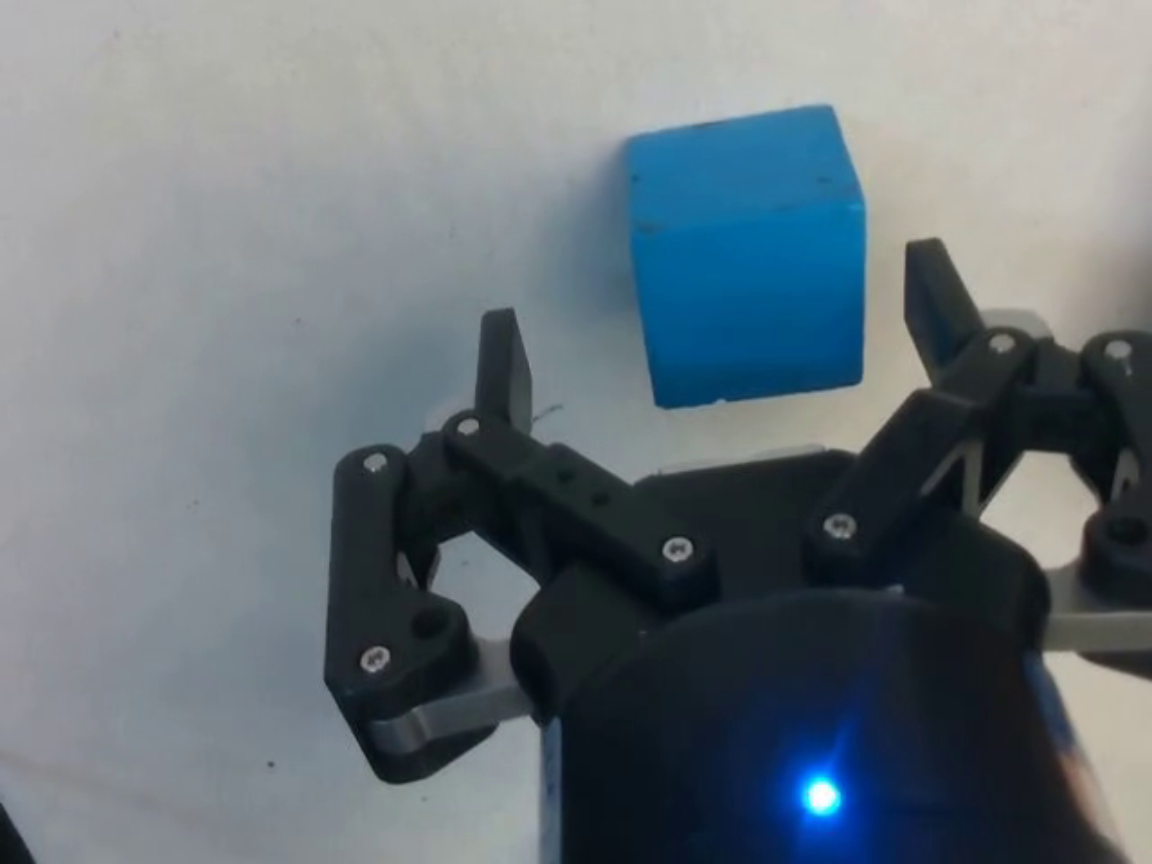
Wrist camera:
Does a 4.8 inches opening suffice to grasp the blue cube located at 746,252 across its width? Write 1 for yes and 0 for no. 1
